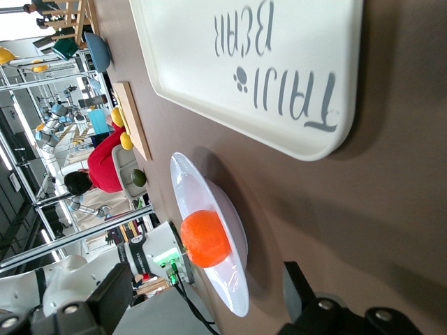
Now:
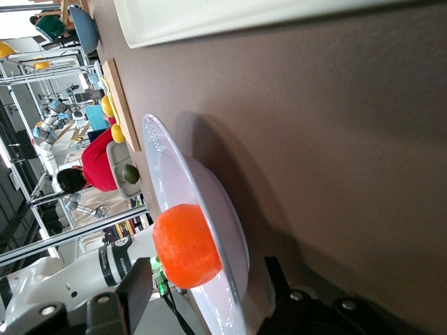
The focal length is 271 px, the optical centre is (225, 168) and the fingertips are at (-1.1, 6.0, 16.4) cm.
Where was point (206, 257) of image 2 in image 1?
[219, 246]
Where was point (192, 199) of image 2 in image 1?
[206, 206]
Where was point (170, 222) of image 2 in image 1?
[194, 223]
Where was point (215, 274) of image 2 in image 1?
[224, 257]
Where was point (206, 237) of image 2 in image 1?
[219, 232]
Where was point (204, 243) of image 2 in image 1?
[218, 236]
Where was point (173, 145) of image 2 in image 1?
[198, 173]
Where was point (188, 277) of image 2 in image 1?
[207, 259]
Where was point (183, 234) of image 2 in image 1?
[204, 230]
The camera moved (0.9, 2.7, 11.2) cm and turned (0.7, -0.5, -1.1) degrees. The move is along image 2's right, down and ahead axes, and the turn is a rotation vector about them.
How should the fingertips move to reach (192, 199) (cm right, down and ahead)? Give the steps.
Match in image 1: (206, 206)
Lens distortion: small
Corrected for the turn = (206, 206) rotated by (-0.7, 0.5, 1.1) degrees = (208, 209)
Parallax in x = 208 − 192 = 16 px
Pixels from centre = 208 − 225 = -17 px
Depth = (focal length × move right − pixels from centre × move ahead) / parallax = (271 × 0.9 − (-17) × 11.2) / 16 = (243.9 − (-190.4)) / 16 = 434.3 / 16 = 27.1 cm
Right of the camera = (x − centre x) × depth / focal length = (192 − 225) × 27.1 / 271 = -3.3 cm
Down from the camera = (y − centre y) × depth / focal length = (199 − 168) × 27.1 / 271 = 3.1 cm
Offset = (right, down, depth) − fingertips = (-3.3, 3.1, 27.1) − (-1.1, 6.0, 16.4) = (-2.2, -2.9, 10.7) cm
Between the fingers? no
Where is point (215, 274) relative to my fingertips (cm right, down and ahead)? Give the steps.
Match in image 1: (224, 257)
Lens distortion: small, but the parallax is too slight for a reliable depth
Estimated depth ≈ 21.8 cm
Right of the camera = (x − centre x) × depth / focal length = (215 − 225) × 21.8 / 271 = -0.8 cm
Down from the camera = (y − centre y) × depth / focal length = (274 − 168) × 21.8 / 271 = 8.5 cm
Offset = (right, down, depth) − fingertips = (-0.8, 8.5, 21.8) − (-1.1, 6.0, 16.4) = (0.3, 2.5, 5.4) cm
Between the fingers? no
